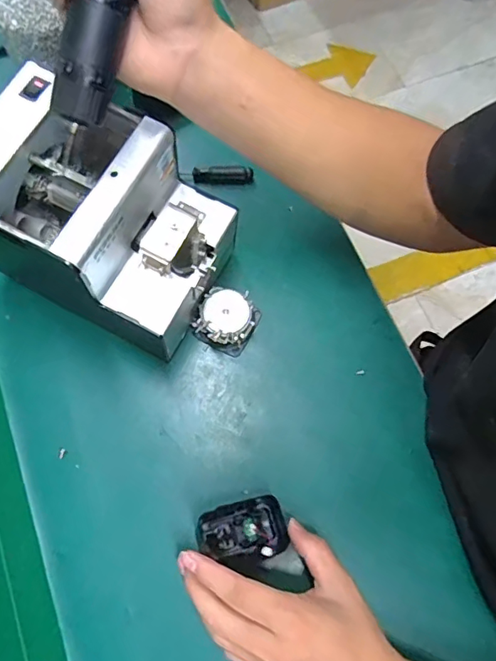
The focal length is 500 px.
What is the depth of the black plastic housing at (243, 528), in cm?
39.1
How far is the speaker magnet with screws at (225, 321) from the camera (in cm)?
44.2
